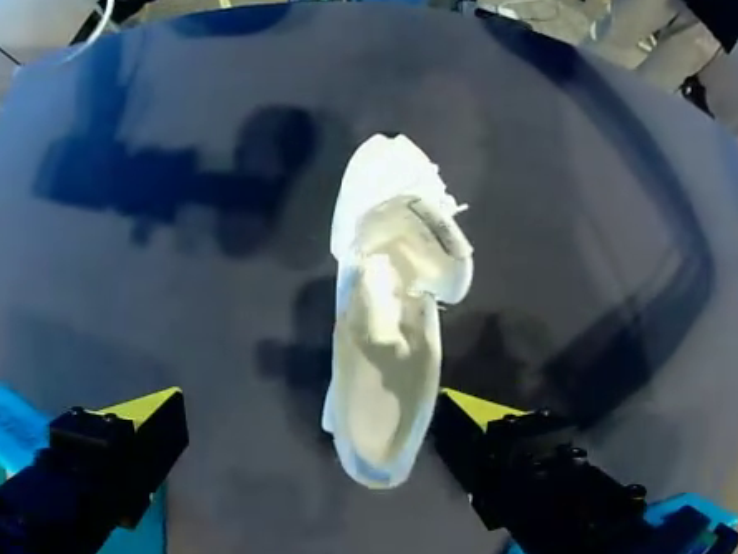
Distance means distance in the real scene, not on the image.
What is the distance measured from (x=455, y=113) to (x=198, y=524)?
0.555 m

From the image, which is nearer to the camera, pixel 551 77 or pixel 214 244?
pixel 214 244

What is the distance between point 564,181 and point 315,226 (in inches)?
11.21

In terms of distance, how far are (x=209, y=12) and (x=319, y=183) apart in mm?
354

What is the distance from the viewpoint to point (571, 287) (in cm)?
33.3

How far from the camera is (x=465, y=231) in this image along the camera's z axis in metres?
0.339

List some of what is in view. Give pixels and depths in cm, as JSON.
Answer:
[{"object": "shoe", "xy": [388, 306], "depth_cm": 22.3}]

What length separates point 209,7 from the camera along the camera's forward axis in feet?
4.208

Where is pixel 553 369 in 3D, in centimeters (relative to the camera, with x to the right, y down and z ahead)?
(19.5, 9.5, 32.2)

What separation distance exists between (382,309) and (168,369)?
0.252 meters

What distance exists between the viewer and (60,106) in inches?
14.22

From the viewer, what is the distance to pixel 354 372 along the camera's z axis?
0.227 m

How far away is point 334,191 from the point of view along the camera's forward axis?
1.122 feet

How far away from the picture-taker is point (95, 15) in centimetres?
118.6

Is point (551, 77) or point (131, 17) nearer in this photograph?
point (551, 77)

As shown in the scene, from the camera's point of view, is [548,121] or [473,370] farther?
[548,121]

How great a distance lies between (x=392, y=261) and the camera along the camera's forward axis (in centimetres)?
21.9

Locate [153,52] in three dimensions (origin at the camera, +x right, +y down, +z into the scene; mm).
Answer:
(-307, -338, 369)
